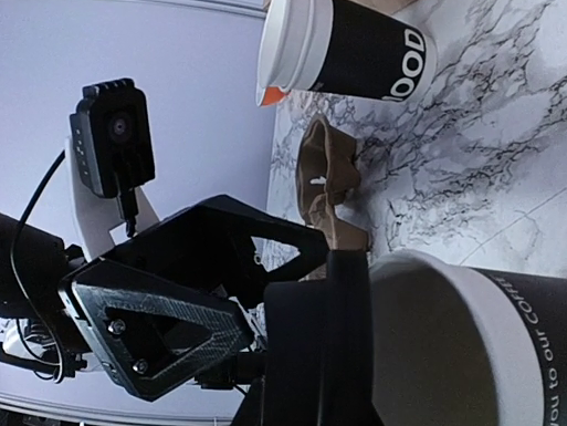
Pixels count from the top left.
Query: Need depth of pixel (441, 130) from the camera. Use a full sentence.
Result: From the lens, pixel (441, 130) is about 25.6 cm away.
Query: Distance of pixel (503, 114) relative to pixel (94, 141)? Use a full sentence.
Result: Pixel (94, 141) and pixel (503, 114) are 22.1 cm apart.
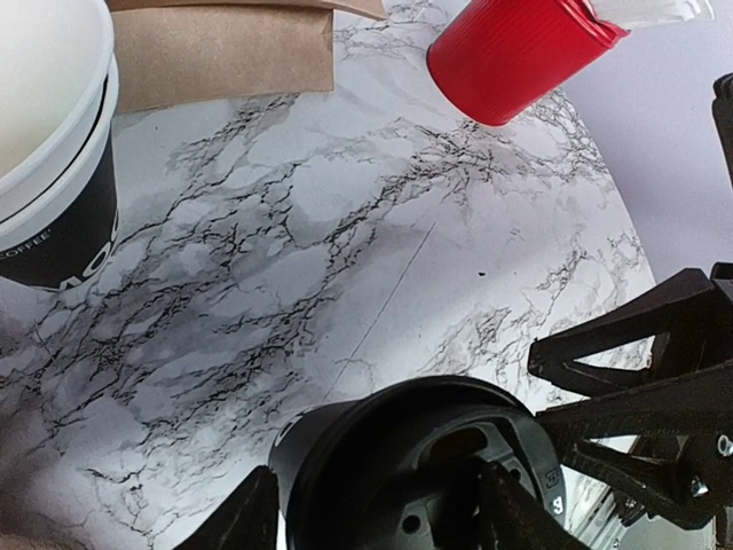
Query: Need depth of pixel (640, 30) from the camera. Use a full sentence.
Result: From the lens, pixel (640, 30) is about 35.4 cm away.
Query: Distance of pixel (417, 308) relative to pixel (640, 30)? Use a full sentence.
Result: Pixel (640, 30) and pixel (417, 308) are 49.6 cm apart.
